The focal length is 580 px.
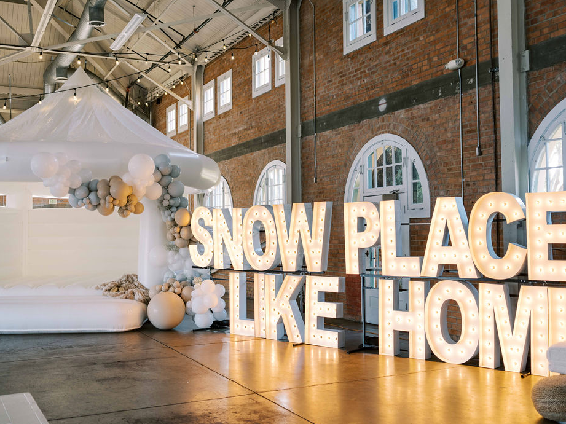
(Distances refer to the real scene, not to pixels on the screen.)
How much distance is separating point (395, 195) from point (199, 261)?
108 inches

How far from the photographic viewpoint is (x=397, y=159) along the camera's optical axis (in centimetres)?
783

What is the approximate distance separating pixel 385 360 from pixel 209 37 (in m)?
8.99

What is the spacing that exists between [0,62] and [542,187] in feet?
34.2

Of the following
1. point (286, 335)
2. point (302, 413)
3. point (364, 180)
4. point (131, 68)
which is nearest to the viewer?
point (302, 413)

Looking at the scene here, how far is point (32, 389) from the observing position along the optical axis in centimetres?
459

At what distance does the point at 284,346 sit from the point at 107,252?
4720 millimetres

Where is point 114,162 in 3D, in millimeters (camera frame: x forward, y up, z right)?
(7123, 606, -2064)

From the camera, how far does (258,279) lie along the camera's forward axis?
22.6ft

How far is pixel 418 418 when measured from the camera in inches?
151

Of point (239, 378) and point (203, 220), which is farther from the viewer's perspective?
point (203, 220)

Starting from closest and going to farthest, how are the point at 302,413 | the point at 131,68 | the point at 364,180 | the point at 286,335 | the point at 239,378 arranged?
the point at 302,413, the point at 239,378, the point at 286,335, the point at 364,180, the point at 131,68

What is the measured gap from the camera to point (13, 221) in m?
9.32

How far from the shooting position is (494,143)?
20.9 feet

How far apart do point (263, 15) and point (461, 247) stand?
22.7ft

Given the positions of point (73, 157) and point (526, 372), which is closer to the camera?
point (526, 372)

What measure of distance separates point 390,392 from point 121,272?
6410mm

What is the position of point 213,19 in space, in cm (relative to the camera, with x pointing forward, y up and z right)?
(1172, 389, -140)

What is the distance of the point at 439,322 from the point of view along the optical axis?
5.47m

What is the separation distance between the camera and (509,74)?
6.08 metres

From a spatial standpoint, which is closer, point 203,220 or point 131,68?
point 203,220

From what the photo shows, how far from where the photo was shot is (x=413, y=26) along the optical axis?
7.49 meters

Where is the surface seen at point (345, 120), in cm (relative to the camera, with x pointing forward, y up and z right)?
(876, 139, 95)
